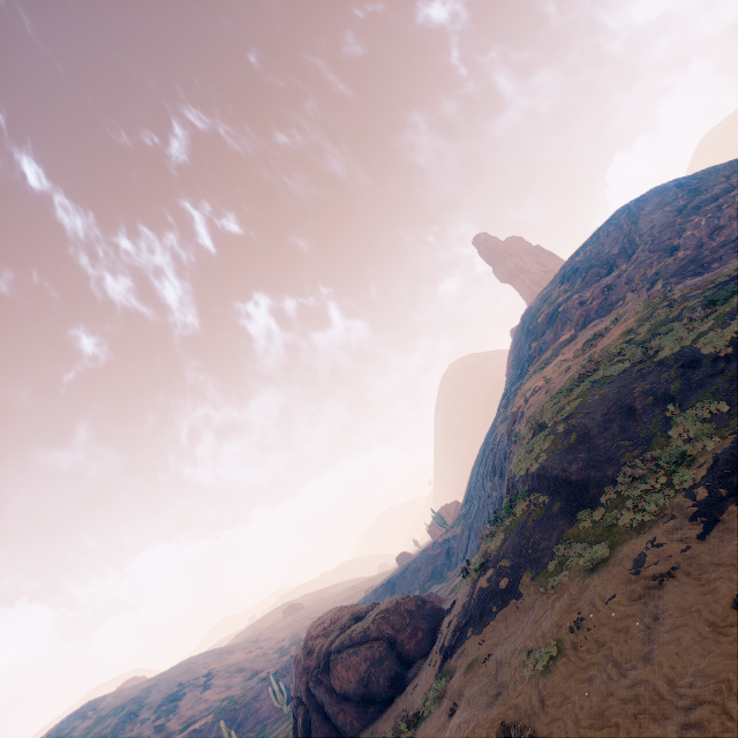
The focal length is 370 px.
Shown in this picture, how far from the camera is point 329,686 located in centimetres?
1844

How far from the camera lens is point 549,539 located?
46.7 ft

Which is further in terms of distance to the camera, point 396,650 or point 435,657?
point 396,650

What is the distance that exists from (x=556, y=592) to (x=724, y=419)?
783 centimetres

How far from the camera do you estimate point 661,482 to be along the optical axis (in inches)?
462

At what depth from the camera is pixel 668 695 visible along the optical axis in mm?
6191

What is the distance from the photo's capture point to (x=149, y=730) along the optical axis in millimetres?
52281

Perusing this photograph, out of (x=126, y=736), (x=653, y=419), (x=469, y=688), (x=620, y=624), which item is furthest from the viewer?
(x=126, y=736)

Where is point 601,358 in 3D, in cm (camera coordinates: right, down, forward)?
(1412, -67, 2242)

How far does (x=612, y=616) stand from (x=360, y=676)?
1366 centimetres

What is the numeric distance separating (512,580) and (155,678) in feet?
285

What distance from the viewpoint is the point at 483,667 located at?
11562 mm

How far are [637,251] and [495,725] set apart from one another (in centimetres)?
4719

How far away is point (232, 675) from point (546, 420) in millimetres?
69963

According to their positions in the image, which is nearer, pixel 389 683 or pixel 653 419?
pixel 653 419

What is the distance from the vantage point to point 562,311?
4500 cm

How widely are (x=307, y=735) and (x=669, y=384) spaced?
2407cm

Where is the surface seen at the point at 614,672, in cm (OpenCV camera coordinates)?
(499, 619, 752)

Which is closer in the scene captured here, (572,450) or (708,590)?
(708,590)

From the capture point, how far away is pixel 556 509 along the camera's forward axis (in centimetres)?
1515

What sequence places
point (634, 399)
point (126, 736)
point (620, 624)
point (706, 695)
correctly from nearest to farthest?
1. point (706, 695)
2. point (620, 624)
3. point (634, 399)
4. point (126, 736)

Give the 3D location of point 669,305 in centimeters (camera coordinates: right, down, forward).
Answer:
(1862, -397, 2288)

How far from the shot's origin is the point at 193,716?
52125 mm
